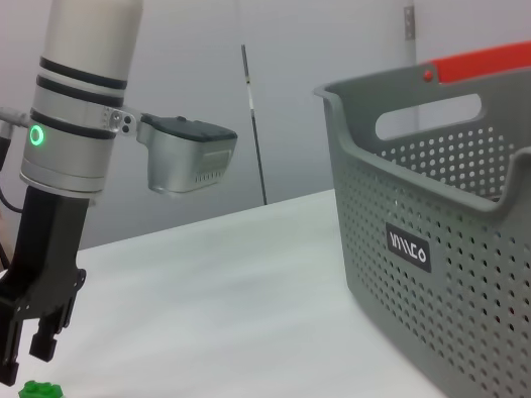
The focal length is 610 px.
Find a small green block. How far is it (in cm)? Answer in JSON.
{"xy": [38, 394], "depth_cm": 49.8}
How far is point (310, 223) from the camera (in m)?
0.777
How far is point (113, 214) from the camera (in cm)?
95.5
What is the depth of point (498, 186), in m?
0.622
